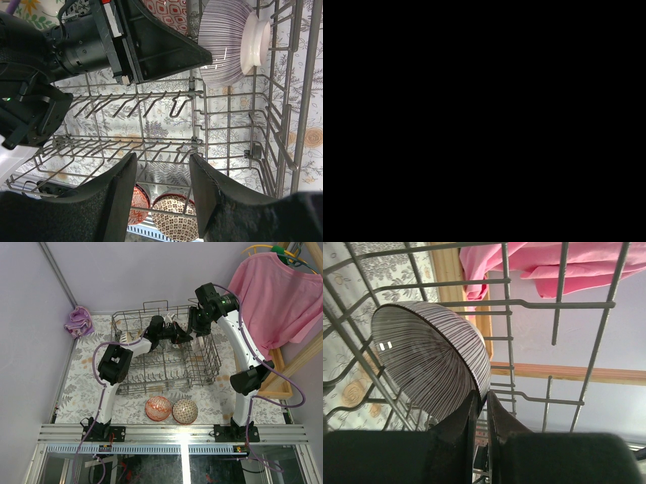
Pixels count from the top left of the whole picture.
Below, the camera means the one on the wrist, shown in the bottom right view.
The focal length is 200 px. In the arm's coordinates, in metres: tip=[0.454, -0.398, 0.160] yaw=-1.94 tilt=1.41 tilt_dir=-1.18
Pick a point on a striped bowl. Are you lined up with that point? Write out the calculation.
Striped bowl: at (431, 363)
Where the gripper would land if lowered vertically: (327, 381)
Error right in the image ≈ 0.043 m
Error up in the image ≈ 0.013 m
Image right, in the arm's axes = (cos(yaw), sin(yaw)) = (cos(-1.94), sin(-1.94)) = (-0.361, -0.933)
Image up, in the arm's axes = (-sin(yaw), cos(yaw)) = (0.933, -0.361)
Move = error right × image right + error up × image up = 0.043 × (-0.361, -0.933) + 0.013 × (0.933, -0.361) = (-0.003, -0.045) m
New position = tip + move = (0.454, -0.398) + (-0.003, -0.045) = (0.451, -0.443) m
Distance to move = √((-0.003)² + (-0.045)²) = 0.045 m
Lined up (within 0.02 m)? 0.045 ≥ 0.02, so no
